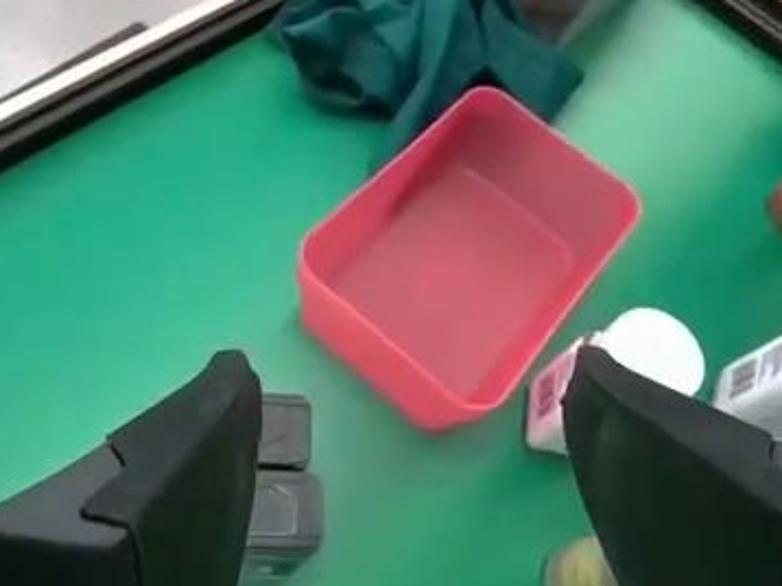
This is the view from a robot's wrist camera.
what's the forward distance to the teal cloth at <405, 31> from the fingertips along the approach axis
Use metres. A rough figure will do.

Something like 0.38 metres.

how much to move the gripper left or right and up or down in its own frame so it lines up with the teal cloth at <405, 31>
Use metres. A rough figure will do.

Move the gripper 0.03 metres to the right and 0.04 metres up.

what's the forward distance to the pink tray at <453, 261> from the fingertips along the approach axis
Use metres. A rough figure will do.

Something like 0.33 metres.

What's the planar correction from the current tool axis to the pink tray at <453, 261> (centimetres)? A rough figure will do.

The sideways and vertical offset from the gripper's axis to the pink tray at <453, 261> is 6 centimetres to the right and 10 centimetres down.

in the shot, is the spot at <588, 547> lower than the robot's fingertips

Yes.

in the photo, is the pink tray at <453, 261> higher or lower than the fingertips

In the photo, the pink tray at <453, 261> appears higher than the fingertips.

